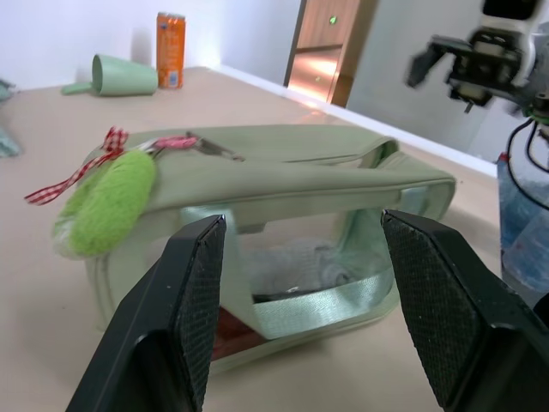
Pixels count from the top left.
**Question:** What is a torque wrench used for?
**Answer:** A torque wrench is used to tighten bolts or nuts to a specific torque.

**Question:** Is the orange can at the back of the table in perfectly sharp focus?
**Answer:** No, the orange can looks slightly soft rather than perfectly sharp.

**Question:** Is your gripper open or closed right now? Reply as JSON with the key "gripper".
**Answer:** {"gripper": "open"}

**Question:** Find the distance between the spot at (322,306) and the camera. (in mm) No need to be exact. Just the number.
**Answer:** 240

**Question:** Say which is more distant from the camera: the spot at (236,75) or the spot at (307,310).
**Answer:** spot at (236,75)

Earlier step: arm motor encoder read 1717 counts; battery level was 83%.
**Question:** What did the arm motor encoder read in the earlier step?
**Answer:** The arm motor encoder read 1717 counts.

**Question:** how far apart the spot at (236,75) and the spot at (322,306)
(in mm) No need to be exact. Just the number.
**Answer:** 817

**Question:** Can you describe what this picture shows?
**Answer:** Your gripper's two black fingers are in front of a pale green bag with clear panels and a fuzzy green charm on a table, with a green mug lying on its side and an orange can behind it.

